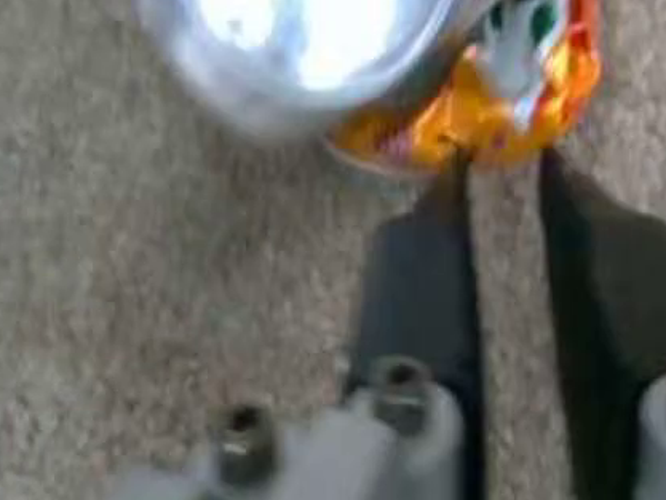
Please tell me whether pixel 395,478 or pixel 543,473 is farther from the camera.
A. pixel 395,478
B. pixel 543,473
B
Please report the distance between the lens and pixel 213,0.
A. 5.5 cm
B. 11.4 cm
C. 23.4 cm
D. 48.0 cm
B
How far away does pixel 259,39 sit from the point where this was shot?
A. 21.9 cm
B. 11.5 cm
B
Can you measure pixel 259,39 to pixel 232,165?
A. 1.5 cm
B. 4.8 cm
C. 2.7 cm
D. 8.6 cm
B
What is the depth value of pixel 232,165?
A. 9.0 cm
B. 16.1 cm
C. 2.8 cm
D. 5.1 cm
B
